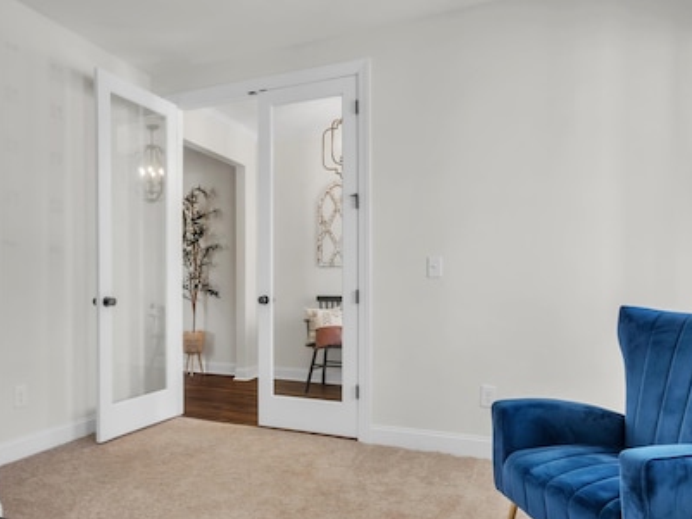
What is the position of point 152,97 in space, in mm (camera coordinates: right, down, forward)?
(-1354, -1124, 3694)

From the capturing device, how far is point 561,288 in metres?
3.01

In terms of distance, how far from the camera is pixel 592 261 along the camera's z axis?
2967mm

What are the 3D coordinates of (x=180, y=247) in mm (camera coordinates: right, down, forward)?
(-1243, -87, 3899)

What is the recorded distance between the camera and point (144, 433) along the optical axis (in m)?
3.36

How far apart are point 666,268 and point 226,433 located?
2.71 meters

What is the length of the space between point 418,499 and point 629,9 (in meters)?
2.69

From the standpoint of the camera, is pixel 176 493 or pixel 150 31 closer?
pixel 176 493

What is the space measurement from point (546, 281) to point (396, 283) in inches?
33.0

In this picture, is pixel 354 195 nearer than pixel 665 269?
No

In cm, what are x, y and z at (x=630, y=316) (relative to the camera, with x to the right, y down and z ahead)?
(109, 23, 216)

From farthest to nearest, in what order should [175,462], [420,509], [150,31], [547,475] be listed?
1. [150,31]
2. [175,462]
3. [420,509]
4. [547,475]

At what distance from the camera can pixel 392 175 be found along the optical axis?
3365mm

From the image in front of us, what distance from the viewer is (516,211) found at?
312 cm

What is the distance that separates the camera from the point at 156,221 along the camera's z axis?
3.76 metres

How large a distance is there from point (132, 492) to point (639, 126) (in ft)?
10.2

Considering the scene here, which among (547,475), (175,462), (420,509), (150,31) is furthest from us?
(150,31)

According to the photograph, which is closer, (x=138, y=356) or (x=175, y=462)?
(x=175, y=462)

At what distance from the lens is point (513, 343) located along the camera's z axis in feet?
10.1

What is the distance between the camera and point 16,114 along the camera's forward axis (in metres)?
2.96

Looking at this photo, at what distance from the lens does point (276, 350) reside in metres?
3.68

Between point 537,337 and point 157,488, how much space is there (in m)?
2.16

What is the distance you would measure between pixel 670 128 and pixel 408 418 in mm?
2067
